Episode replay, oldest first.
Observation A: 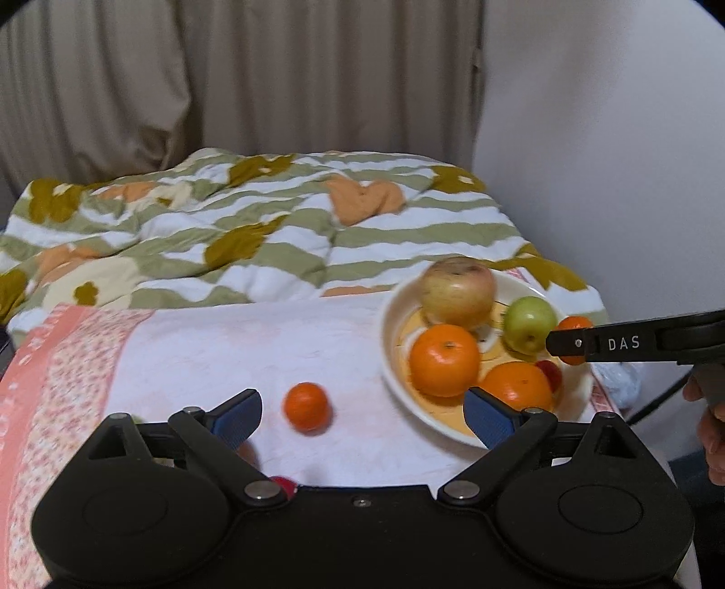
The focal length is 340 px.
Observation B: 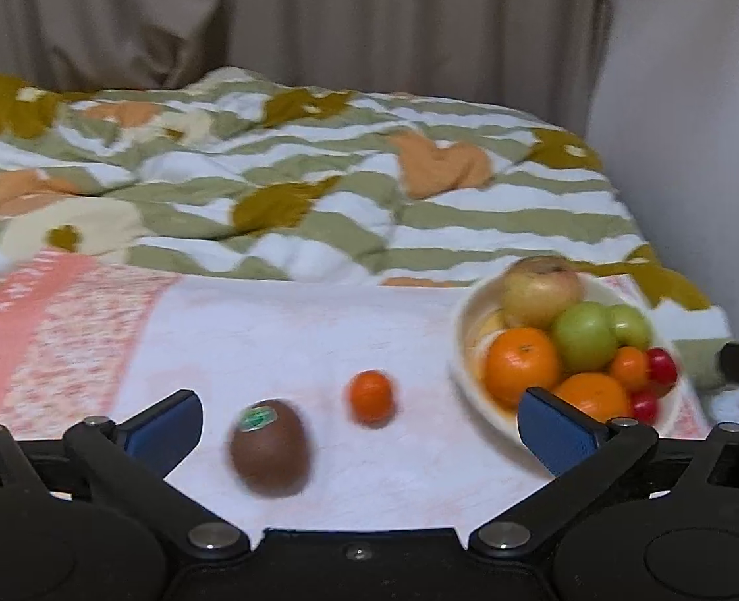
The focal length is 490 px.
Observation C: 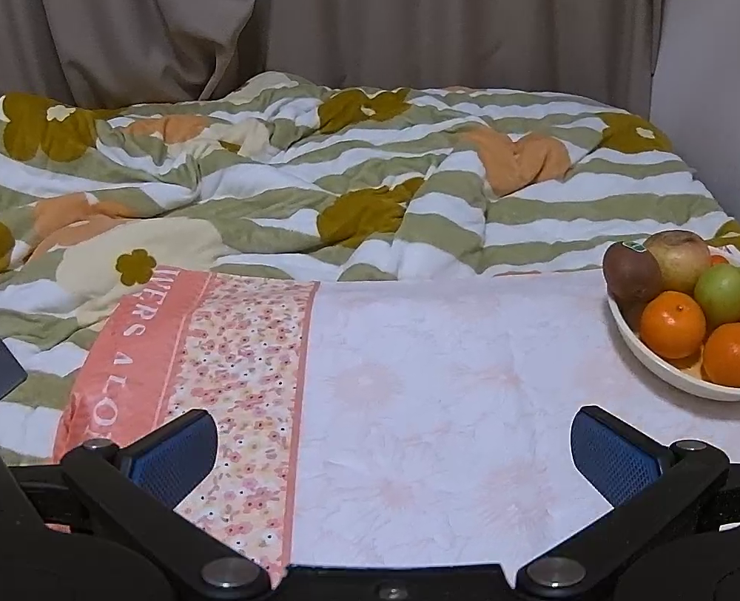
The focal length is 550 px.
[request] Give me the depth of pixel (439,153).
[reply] About 105.6 cm
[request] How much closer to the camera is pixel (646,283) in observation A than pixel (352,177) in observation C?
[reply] 47.7 cm
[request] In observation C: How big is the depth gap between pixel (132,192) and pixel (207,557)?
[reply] About 91.6 cm
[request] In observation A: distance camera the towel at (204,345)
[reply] About 30.2 cm
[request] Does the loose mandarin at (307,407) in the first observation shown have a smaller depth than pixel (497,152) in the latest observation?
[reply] Yes
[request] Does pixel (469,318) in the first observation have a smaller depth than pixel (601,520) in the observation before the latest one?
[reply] No
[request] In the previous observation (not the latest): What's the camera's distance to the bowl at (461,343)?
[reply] About 37.7 cm
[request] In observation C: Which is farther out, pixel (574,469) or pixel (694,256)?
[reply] Pixel (694,256)
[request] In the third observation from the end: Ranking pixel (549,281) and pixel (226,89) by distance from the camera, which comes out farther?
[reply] Pixel (226,89)
